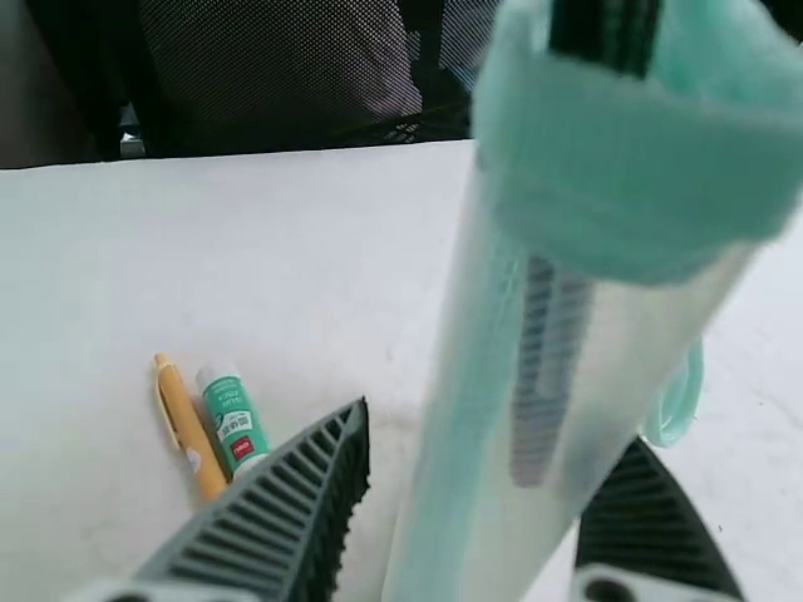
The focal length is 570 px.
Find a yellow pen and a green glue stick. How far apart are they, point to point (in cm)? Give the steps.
Yellow pen: pixel (186, 425), depth ≈ 26.8 cm
Green glue stick: pixel (233, 423), depth ≈ 26.0 cm
Gap across the image ≈ 2.5 cm
Depth gap = 26.8 − 26.0 = 0.8 cm
Distance = √(gap across the image² + depth gap²) = √(2.5² + 0.8²) = 2.6 cm
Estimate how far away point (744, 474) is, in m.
0.255
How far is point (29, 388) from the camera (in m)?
0.298
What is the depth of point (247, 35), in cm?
57.2
